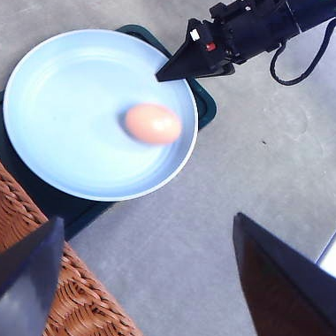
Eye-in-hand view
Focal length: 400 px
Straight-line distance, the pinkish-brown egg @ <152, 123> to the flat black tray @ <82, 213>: 0.119 meters.
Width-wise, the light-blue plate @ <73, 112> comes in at 0.205 meters.
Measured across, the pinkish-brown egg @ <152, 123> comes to 0.063 meters.
